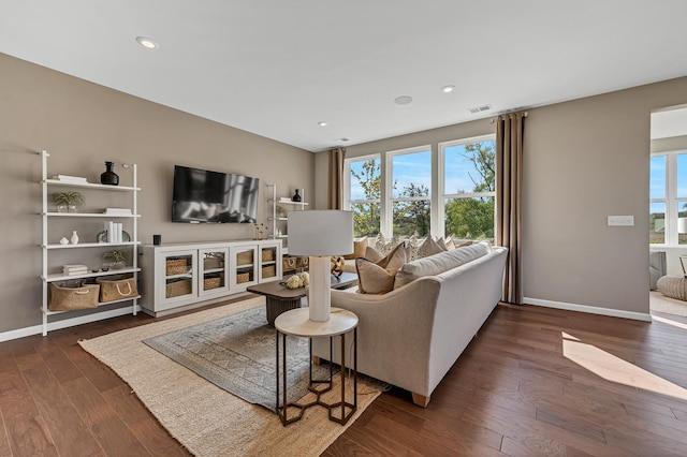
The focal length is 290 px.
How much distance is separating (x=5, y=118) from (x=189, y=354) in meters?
2.82

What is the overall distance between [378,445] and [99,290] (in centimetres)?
317

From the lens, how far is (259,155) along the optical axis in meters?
5.05

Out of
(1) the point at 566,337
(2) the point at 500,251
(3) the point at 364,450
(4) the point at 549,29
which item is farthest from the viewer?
(2) the point at 500,251

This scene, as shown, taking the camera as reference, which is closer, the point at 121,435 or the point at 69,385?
the point at 121,435

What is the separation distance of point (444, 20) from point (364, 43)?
2.16ft

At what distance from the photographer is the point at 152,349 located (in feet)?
8.13

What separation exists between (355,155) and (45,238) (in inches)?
179

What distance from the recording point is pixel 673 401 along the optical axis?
1.77 meters

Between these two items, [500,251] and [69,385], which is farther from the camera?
[500,251]

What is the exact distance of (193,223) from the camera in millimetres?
4145

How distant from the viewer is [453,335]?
1990 mm

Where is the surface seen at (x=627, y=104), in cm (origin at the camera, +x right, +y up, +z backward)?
(328, 143, -334)

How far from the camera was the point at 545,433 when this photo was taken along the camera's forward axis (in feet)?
4.94

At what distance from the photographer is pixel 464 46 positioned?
2.52 m

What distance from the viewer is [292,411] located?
167 centimetres

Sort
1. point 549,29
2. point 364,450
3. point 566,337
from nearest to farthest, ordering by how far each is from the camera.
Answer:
point 364,450 → point 549,29 → point 566,337

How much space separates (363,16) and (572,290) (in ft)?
12.9

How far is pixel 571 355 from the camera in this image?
2.40m

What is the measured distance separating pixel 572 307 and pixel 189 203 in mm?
5232

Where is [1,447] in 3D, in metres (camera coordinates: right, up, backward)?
(-1.66, -1.07, -1.41)

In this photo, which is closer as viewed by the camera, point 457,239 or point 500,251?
point 500,251

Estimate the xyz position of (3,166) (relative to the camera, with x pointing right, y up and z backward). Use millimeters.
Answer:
(-3168, 575, -2693)
